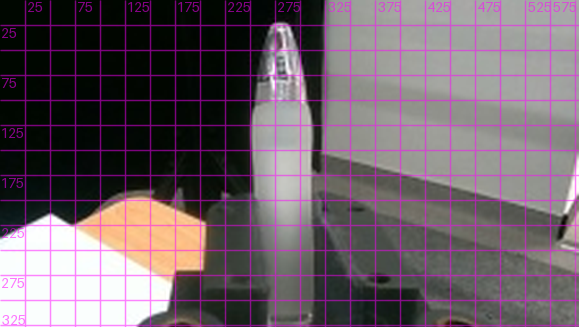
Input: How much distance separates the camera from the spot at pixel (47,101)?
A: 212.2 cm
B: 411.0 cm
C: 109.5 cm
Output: C
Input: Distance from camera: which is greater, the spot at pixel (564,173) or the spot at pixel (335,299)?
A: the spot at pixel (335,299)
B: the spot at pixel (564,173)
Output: B
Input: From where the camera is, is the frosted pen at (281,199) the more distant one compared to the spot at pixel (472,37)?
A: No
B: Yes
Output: A
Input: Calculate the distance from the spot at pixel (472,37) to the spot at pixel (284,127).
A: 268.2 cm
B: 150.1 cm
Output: B
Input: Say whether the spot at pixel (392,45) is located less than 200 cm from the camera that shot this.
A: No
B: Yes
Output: B
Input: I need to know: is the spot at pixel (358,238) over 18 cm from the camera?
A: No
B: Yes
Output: A
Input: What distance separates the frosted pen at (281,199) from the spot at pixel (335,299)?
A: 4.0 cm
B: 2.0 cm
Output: B
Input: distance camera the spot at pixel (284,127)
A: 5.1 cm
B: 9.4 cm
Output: B
